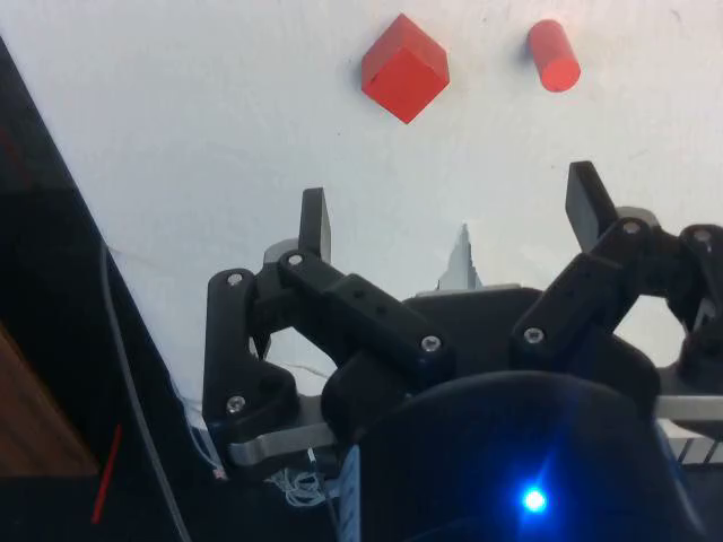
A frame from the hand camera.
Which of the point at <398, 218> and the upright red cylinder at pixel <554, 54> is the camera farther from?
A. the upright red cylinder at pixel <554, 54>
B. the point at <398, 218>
B. the point at <398, 218>
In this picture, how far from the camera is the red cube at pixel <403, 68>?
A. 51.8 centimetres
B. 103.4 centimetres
A. 51.8 centimetres
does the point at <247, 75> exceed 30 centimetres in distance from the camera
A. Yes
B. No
A. Yes
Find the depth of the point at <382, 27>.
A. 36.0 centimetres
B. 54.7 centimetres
B. 54.7 centimetres
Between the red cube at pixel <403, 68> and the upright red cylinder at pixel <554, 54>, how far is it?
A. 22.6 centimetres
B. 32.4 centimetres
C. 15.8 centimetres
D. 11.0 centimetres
D. 11.0 centimetres
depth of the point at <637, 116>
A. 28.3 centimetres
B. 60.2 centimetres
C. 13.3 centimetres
B. 60.2 centimetres
